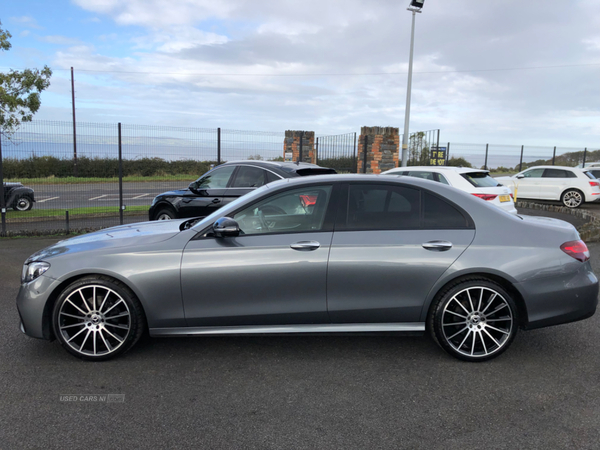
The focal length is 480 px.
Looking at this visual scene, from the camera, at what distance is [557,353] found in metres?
4.25

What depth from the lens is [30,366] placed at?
12.8 ft

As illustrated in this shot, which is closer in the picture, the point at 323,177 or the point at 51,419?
the point at 51,419

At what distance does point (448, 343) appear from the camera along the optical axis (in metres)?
4.01

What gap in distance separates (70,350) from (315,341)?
212cm

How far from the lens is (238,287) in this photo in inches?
153

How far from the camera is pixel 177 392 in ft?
11.5

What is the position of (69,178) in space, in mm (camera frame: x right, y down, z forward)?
(-5880, -1186, 12258)

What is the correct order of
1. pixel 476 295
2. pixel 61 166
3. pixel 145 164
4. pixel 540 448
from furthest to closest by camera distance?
1. pixel 145 164
2. pixel 61 166
3. pixel 476 295
4. pixel 540 448

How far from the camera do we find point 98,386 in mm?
3572

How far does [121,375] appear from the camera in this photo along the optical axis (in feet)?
12.3

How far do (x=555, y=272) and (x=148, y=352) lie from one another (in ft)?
11.5

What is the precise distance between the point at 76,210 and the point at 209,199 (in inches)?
261

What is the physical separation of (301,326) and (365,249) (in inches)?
32.7

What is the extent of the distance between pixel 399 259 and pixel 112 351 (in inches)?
97.8

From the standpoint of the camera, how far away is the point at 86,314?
13.0ft

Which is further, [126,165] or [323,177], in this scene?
[126,165]

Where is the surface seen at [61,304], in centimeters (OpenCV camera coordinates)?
(-195, 65, 392)

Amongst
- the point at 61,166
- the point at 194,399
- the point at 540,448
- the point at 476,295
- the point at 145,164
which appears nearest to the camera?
the point at 540,448

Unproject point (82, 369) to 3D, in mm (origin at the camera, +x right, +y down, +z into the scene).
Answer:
(-1749, 1162, 3865)

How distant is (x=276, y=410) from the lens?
3238 millimetres

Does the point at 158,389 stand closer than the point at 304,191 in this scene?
Yes

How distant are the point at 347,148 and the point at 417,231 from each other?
12726 mm
